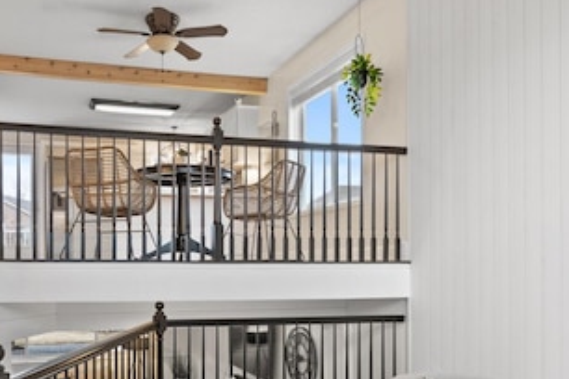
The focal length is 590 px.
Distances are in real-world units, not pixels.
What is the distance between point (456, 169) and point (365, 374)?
2.22 meters

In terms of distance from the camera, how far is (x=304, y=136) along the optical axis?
7.60 m

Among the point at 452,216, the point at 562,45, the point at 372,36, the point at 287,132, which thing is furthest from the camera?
the point at 287,132

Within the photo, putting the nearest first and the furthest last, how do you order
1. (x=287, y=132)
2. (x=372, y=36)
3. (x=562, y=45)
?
(x=562, y=45)
(x=372, y=36)
(x=287, y=132)

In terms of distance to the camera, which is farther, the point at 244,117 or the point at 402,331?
the point at 244,117

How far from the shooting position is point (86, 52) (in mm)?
6980

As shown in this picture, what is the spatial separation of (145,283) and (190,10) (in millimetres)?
3004

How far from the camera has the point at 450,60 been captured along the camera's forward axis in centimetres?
491

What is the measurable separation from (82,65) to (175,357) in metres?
3.84

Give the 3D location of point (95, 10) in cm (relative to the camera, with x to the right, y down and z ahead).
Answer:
(-187, -175, 588)

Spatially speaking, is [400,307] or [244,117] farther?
[244,117]

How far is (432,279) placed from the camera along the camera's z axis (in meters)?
4.90

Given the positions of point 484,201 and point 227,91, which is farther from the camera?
point 227,91

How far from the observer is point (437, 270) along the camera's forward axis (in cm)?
484

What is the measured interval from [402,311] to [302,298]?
1.17 meters

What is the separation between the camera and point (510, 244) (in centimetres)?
419

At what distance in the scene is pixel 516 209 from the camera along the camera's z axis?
417cm

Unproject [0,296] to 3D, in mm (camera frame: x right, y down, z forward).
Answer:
(-1974, 733, 3821)

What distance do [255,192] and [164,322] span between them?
71.7 inches

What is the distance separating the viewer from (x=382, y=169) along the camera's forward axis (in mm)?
5661

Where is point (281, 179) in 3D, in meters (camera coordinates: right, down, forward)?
(-0.05, -0.07, 5.13)

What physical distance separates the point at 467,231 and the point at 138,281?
2.40 meters

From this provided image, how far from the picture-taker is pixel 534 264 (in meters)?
3.99
